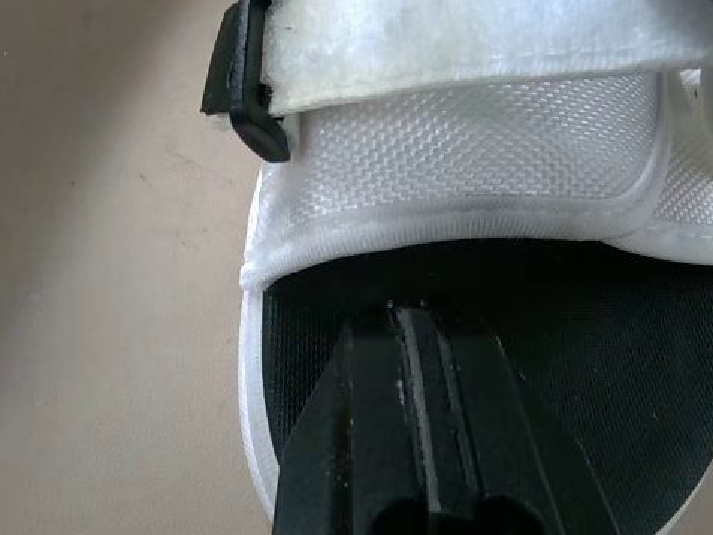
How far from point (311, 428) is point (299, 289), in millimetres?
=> About 34 millimetres.
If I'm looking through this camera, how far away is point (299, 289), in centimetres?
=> Point (299, 289) sits about 9.5 centimetres away.
